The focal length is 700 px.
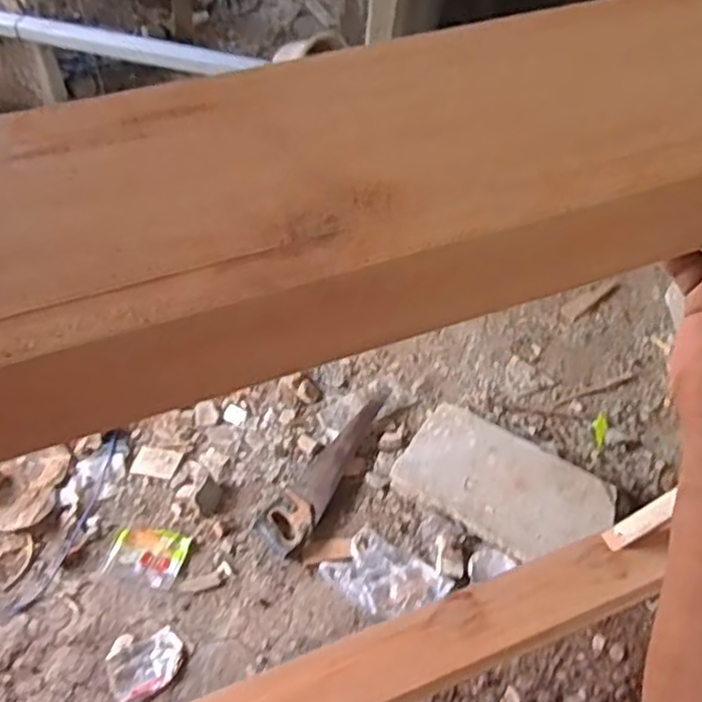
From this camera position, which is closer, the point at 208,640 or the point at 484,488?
the point at 208,640

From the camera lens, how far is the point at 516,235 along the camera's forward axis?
0.22 meters

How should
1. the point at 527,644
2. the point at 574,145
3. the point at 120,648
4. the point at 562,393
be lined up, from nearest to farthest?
1. the point at 574,145
2. the point at 527,644
3. the point at 120,648
4. the point at 562,393

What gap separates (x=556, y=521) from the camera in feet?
4.89

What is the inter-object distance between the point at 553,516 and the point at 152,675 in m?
0.90

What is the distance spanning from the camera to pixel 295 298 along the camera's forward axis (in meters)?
0.20

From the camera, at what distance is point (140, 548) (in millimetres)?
1526

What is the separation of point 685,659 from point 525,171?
24.1 centimetres

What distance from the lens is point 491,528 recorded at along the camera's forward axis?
1.53 meters

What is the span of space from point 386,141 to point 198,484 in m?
1.49

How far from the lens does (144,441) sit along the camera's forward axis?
5.583 feet

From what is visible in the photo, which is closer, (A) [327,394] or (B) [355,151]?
(B) [355,151]

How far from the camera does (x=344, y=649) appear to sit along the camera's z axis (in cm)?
94.9

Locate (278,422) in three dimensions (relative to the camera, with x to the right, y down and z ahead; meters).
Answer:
(-0.186, 0.183, 1.756)

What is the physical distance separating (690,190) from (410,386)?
1.58 meters

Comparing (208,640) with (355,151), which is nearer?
(355,151)

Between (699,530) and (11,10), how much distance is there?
7.841 ft

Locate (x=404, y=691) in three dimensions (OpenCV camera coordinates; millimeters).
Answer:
(72, 456, 901)

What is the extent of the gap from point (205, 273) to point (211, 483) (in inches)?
59.08

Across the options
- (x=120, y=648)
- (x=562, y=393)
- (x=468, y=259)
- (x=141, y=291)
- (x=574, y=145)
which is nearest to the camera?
(x=141, y=291)

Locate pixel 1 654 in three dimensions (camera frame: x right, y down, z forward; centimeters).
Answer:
(-71.5, 62.0, 134.8)

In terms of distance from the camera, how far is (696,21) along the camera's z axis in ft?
0.99

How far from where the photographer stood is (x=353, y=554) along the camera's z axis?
153.0cm
